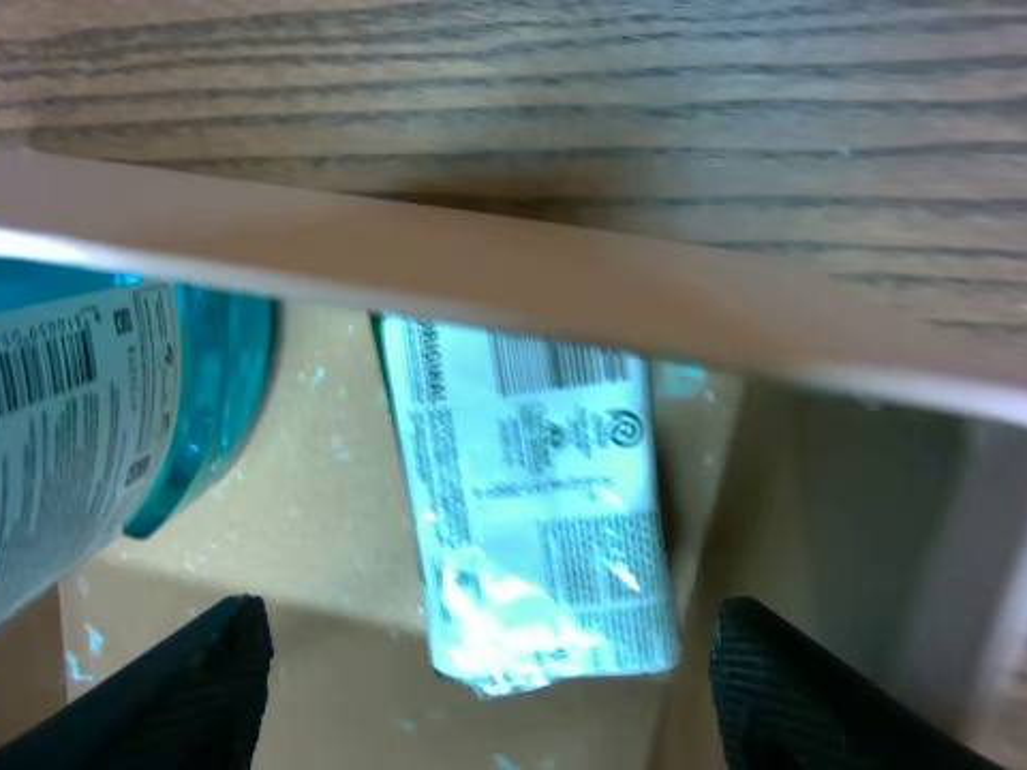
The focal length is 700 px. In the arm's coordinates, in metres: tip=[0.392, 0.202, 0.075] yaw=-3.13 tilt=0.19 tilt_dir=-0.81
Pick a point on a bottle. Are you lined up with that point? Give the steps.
Bottle: pixel (31, 394)
Where the gripper would land: (512, 478)
Offset right in the picture ≈ -0.065 m
Offset up in the picture ≈ 0.031 m
Picture right, in the arm's axes = (cos(yaw), sin(yaw)) = (cos(-3.13), sin(-3.13)) = (-1.000, -0.012)
Picture up, in the arm's axes = (-sin(yaw), cos(yaw)) = (0.012, -1.000)
Move = offset right · picture right + offset up · picture up = -0.065 · (-1.000, -0.012) + 0.031 · (0.012, -1.000) = (0.065, -0.030) m
Goal = tip + move = (0.392, 0.202) + (0.065, -0.030) = (0.457, 0.172) m
Length of the move = √(0.065² + (-0.030)²) = 0.072 m
Lined up (within 0.02 m)? 0.072 ≥ 0.02, so no
